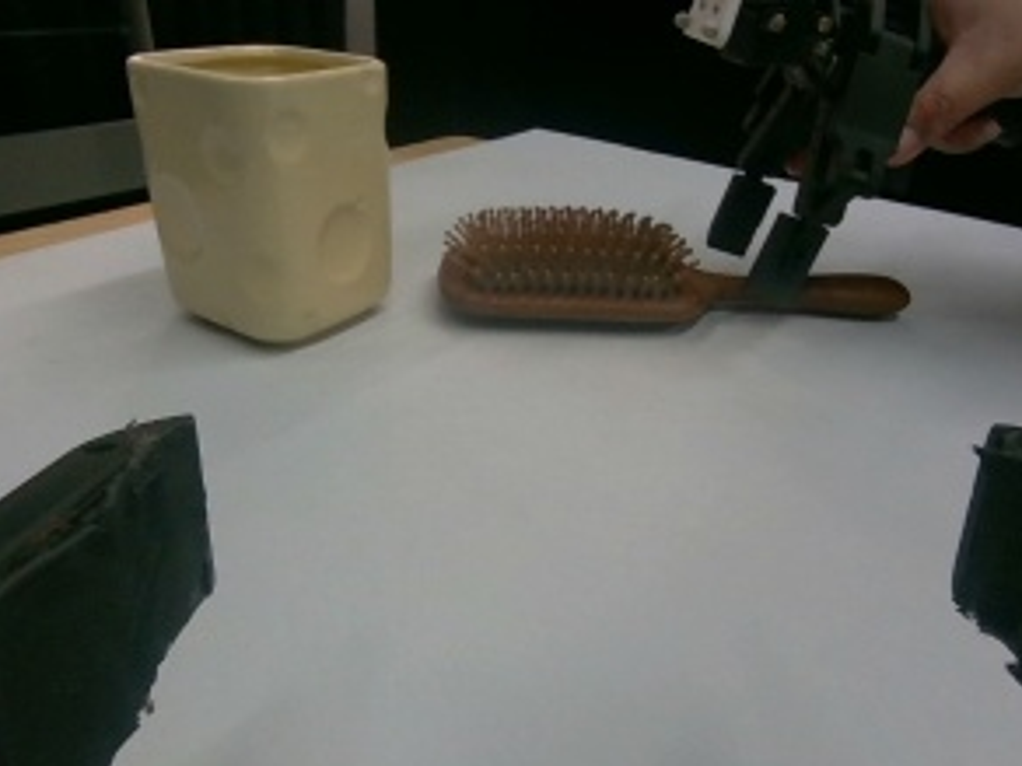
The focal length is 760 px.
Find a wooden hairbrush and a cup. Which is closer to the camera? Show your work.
Wooden hairbrush: at (544, 264), depth ≈ 35.1 cm
Cup: at (260, 117), depth ≈ 27.6 cm
Compare the depths: 27.6 < 35.1
Closer to the camera: cup
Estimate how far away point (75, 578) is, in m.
0.067
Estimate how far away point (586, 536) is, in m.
0.239
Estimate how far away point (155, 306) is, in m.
0.364
